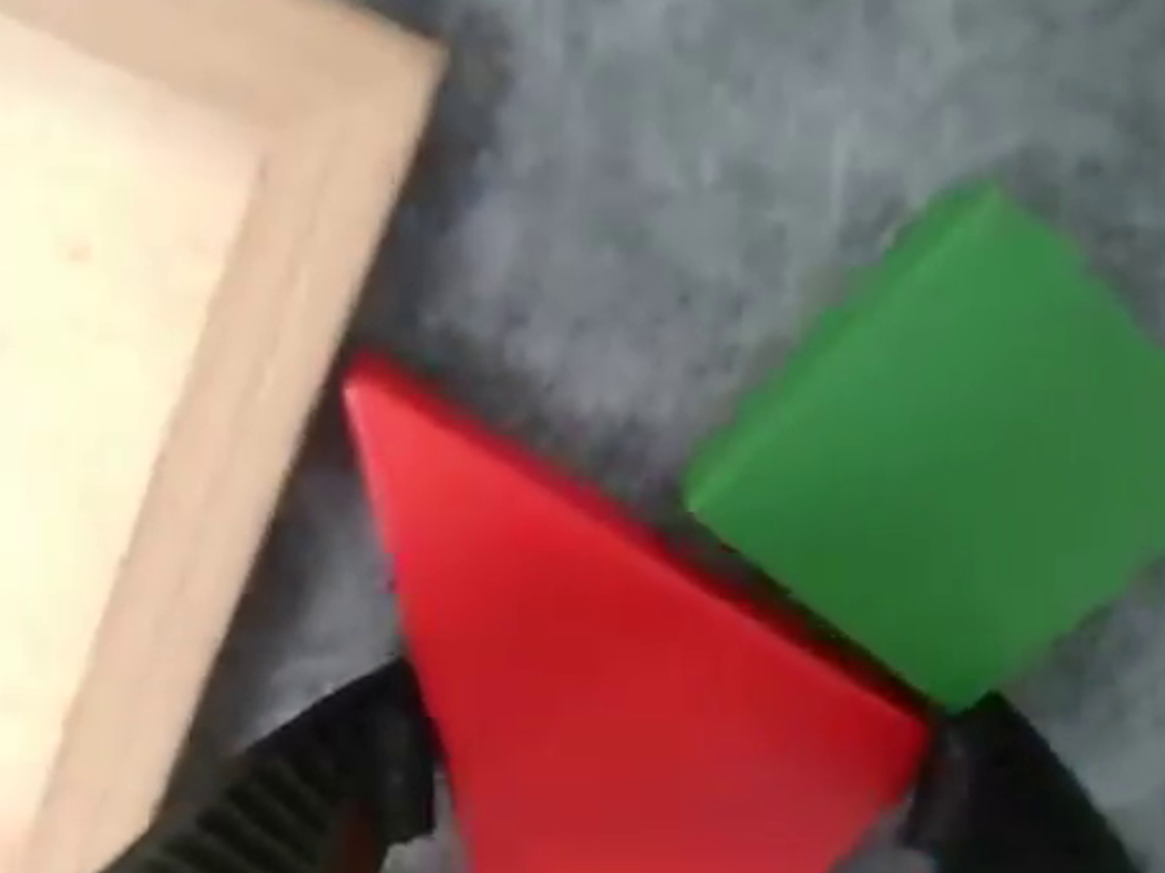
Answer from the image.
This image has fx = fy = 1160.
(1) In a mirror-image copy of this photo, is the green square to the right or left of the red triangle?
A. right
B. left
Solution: B
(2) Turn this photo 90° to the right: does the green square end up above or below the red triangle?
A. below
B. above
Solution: A
